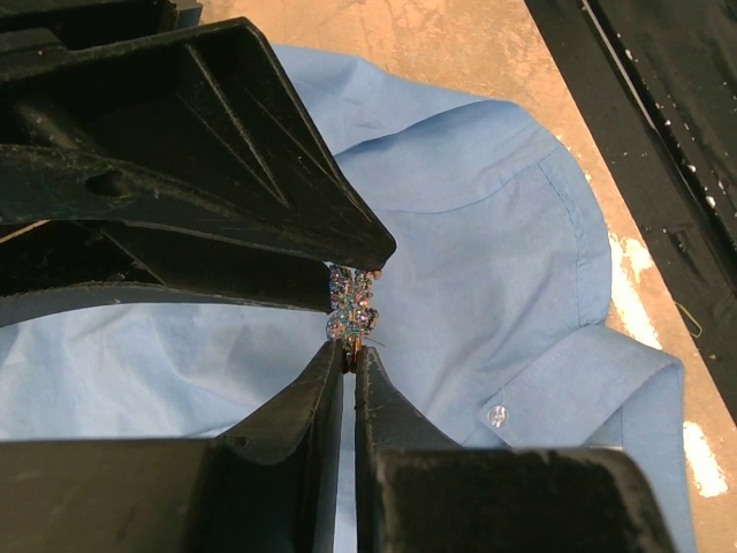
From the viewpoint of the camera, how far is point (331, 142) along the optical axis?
0.356 m

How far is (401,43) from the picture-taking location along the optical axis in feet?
1.190

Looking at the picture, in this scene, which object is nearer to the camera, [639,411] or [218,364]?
[639,411]

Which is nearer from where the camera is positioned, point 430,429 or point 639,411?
point 430,429

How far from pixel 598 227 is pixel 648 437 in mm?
125

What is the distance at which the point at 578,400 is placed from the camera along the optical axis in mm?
240

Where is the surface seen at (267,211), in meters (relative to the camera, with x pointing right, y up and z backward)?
(-0.029, 0.018, -0.120)

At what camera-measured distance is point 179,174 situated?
0.364 ft

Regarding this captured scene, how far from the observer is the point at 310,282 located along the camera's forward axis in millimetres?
159

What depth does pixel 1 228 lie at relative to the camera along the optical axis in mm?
117

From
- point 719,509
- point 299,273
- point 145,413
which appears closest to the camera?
point 299,273

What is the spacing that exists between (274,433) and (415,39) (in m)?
0.361

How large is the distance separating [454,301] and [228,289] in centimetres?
19.1

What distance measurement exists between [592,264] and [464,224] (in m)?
0.088

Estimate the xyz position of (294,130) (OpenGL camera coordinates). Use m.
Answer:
(-0.025, 0.045, -0.135)

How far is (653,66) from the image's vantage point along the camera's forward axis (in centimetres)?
29.3

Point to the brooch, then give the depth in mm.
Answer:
(351, 302), 149 mm

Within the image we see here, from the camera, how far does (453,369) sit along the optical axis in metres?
0.281
